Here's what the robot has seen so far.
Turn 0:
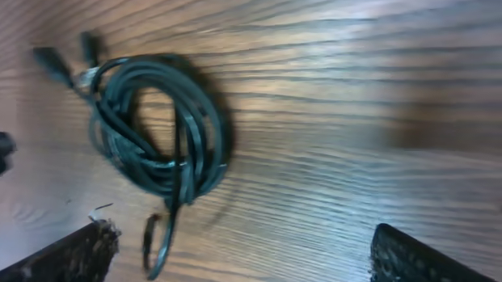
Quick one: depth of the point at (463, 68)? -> About 0.104 meters.
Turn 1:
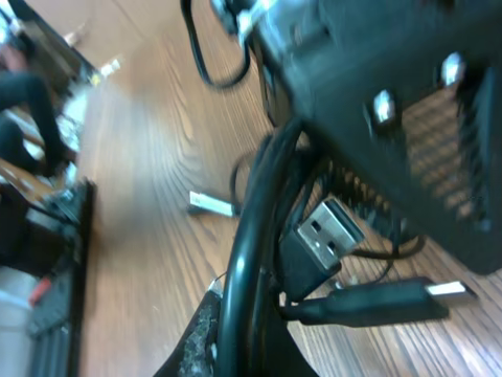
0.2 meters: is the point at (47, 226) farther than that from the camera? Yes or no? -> yes
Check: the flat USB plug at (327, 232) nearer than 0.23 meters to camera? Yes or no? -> yes
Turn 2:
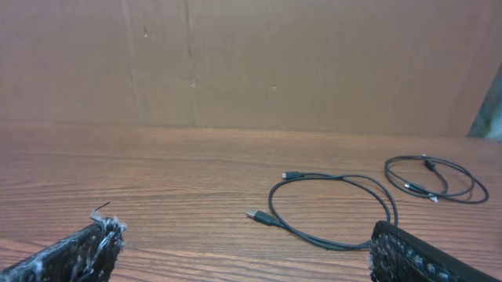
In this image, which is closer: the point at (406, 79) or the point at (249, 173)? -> The point at (249, 173) is nearer the lens.
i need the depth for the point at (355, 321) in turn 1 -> It's 0.103 meters away.
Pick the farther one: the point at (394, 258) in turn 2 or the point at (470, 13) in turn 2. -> the point at (470, 13) in turn 2
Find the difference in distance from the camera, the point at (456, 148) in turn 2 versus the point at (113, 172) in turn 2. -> Around 0.093 meters, I think.
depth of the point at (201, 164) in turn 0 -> Somewhere near 0.162 meters.
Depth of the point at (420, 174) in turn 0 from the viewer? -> Depth: 0.122 meters.
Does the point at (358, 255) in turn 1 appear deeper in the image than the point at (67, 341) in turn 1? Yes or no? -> no
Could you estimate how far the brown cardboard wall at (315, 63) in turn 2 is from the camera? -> Somewhere near 0.570 meters.
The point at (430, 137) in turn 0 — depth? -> Somewhere near 0.115 meters.
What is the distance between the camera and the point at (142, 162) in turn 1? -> Maybe 0.538 meters.
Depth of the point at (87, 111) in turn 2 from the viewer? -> The camera is 0.654 meters from the point at (87, 111) in turn 2.
